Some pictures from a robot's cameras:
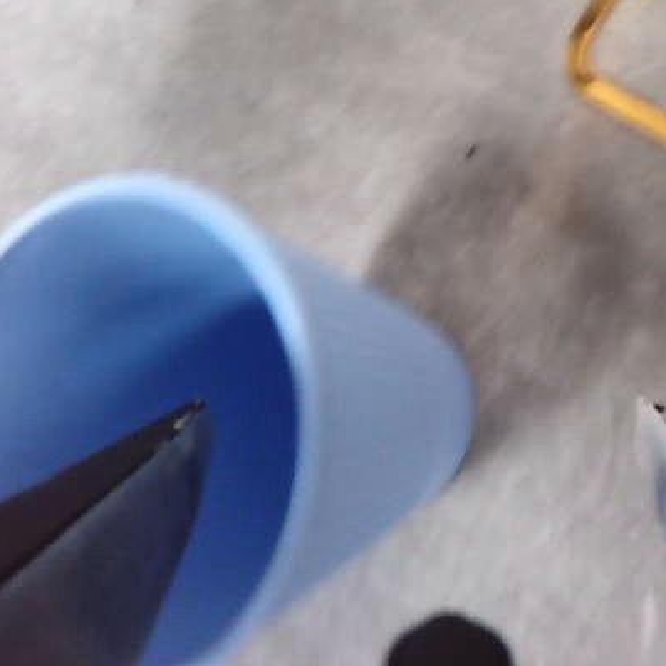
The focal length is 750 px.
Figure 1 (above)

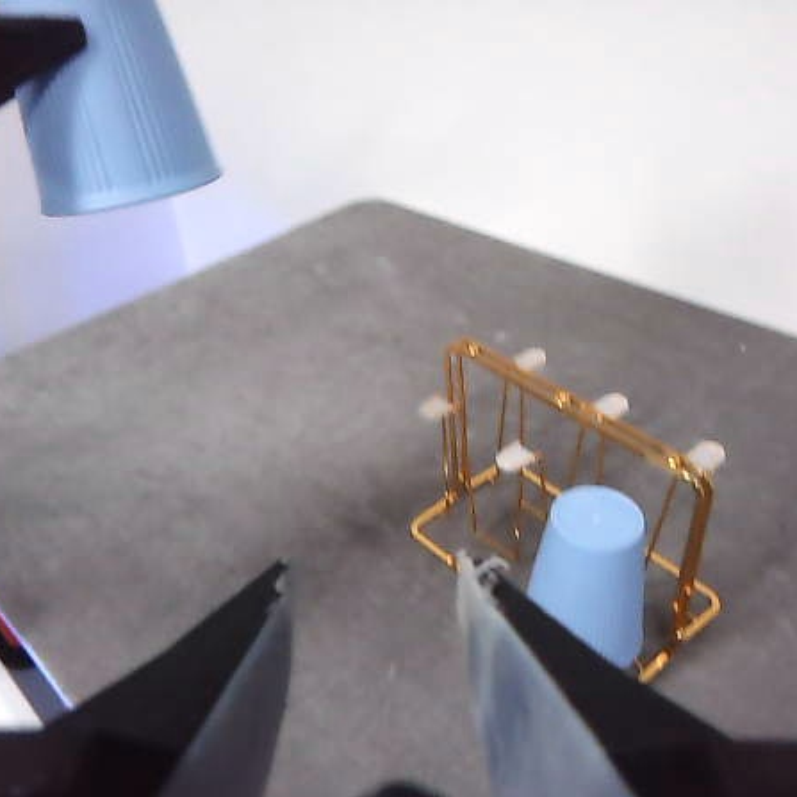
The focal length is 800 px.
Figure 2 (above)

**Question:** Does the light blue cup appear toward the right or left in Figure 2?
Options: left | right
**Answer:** right

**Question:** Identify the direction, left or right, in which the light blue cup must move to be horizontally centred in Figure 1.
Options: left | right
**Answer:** right

